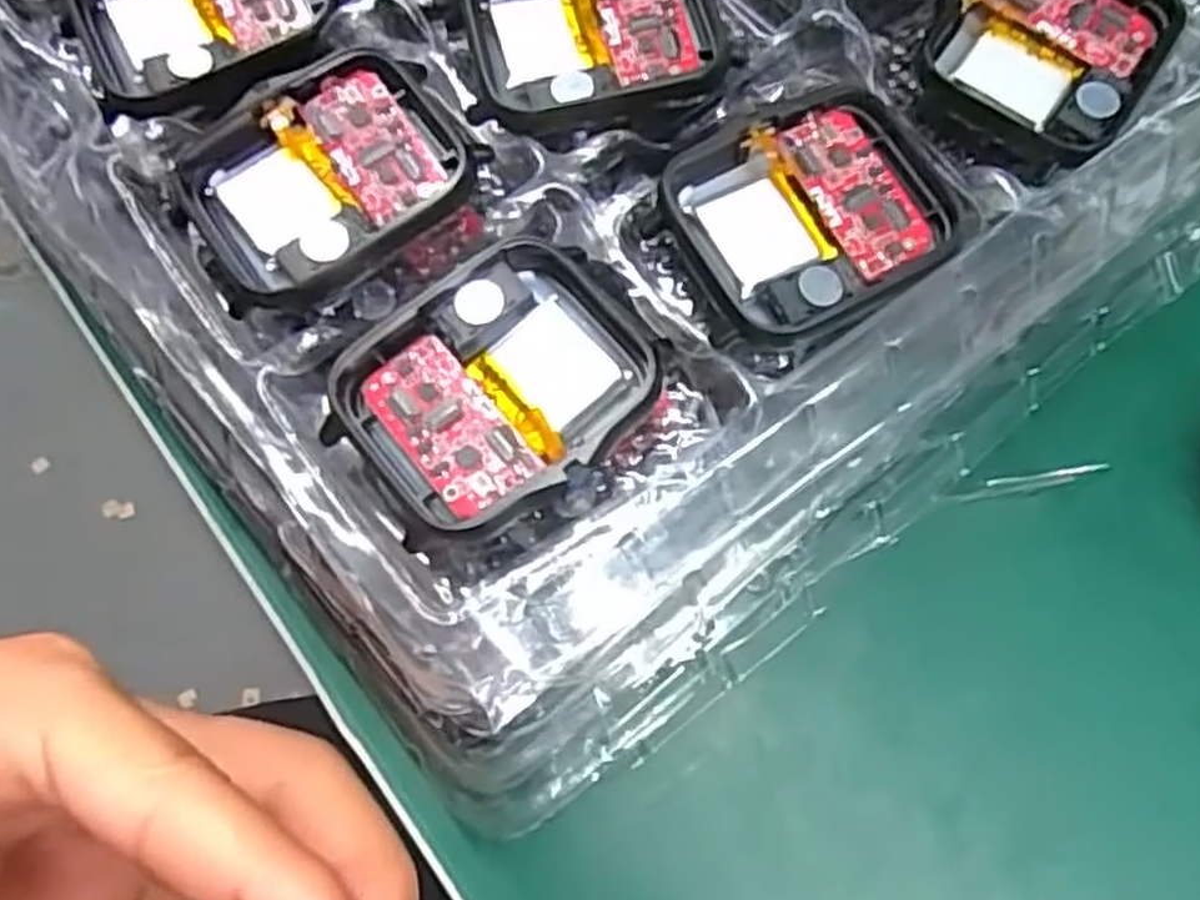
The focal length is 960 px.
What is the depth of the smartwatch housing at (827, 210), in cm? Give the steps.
Endpoints: (704, 287), (908, 151)
Physical span ≈ 4.0 cm
Span in the image = sqrt((908 - 704)^2 + (287 - 151)^2) = 245 px
Depth = focal length * physical span / span in the image = 960 * 4.0 / 245 = 15.7 cm
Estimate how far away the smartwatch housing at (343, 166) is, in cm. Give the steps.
Endpoints: (211, 266), (432, 106)
Physical span ≈ 4.6 cm
Span in the image = sqrt((432 - 211)^2 + (266 - 106)^2) = 273 px
Depth = focal length * physical span / span in the image = 960 * 4.6 / 273 = 16.2 cm
